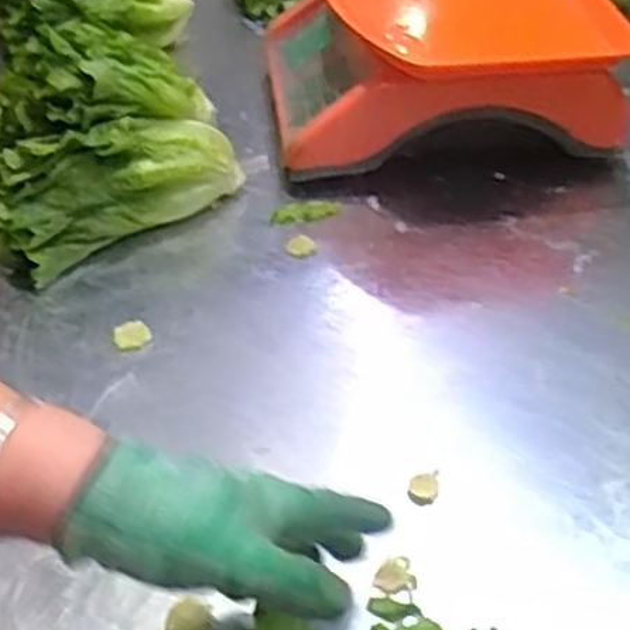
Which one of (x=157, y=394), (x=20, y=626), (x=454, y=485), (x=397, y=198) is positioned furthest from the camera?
(x=397, y=198)

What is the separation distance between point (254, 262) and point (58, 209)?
0.149 m

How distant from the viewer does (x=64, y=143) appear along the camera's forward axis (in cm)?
67.5

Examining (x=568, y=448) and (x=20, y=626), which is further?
(x=568, y=448)

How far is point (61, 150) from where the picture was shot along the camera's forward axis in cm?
67.7

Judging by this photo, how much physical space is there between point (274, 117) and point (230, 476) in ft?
1.696

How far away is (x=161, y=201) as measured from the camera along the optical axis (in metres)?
0.732

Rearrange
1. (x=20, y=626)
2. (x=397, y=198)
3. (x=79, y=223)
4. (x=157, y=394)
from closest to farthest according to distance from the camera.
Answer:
(x=20, y=626)
(x=157, y=394)
(x=79, y=223)
(x=397, y=198)

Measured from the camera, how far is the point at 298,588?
1.185ft

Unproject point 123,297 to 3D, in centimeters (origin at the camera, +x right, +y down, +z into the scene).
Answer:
(-14.0, -1.3, 69.3)

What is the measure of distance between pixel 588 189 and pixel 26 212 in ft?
1.521

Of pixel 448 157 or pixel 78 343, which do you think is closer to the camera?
pixel 78 343

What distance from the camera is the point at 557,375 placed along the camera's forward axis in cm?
62.5

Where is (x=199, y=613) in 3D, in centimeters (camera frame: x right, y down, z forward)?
(-6.0, 15.6, 48.8)

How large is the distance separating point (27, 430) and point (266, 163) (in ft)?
1.555

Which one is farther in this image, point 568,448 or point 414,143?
point 414,143

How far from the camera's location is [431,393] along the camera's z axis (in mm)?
612

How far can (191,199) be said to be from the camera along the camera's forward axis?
74.8 centimetres

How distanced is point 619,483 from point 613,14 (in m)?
0.420

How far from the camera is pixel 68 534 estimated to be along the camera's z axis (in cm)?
37.2

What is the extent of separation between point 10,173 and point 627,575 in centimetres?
49.1

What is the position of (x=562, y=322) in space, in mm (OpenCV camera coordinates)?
(179, 6, 665)

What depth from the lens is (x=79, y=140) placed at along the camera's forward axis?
0.675m
